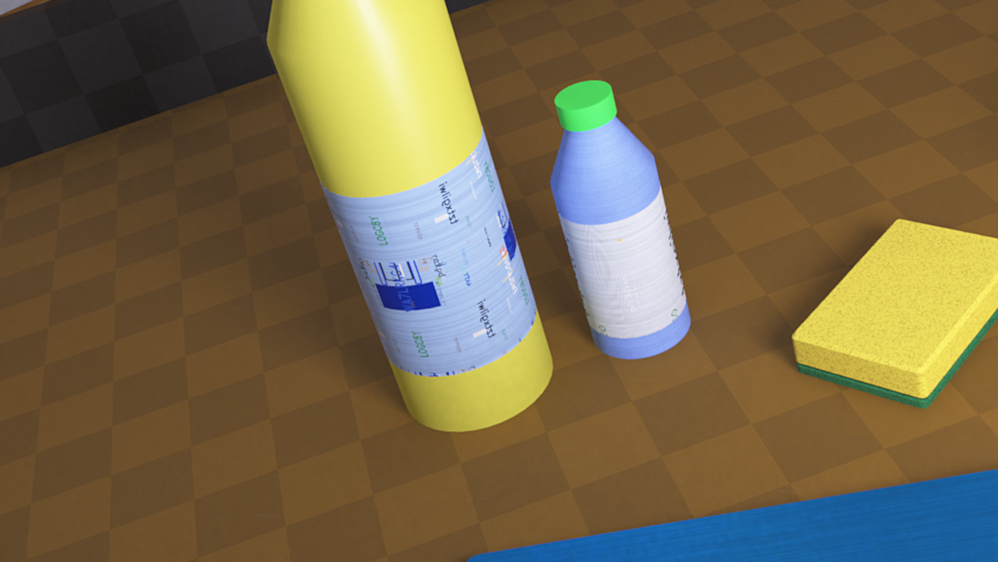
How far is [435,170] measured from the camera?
674 millimetres

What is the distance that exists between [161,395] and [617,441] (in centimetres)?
31.0

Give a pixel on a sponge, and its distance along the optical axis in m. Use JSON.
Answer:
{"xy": [904, 314], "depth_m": 0.705}

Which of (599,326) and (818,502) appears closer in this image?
(818,502)

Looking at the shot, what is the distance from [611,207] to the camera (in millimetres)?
718

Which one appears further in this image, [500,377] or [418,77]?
[500,377]

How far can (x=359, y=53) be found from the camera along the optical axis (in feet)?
2.079

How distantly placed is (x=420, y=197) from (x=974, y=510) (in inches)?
11.56

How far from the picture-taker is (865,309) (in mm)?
717

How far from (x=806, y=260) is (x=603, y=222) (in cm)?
15.2

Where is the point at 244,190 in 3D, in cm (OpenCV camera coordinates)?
(-19.6, -7.0, 106.9)

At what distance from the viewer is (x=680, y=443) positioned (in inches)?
27.86

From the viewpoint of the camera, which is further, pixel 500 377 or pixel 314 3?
pixel 500 377

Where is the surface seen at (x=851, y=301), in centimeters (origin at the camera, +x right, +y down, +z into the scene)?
(18.5, 1.1, 72.5)

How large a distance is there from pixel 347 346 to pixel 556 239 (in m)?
0.152

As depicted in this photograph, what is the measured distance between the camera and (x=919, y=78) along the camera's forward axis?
94.4cm

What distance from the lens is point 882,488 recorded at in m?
0.631

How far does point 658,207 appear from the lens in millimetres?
735
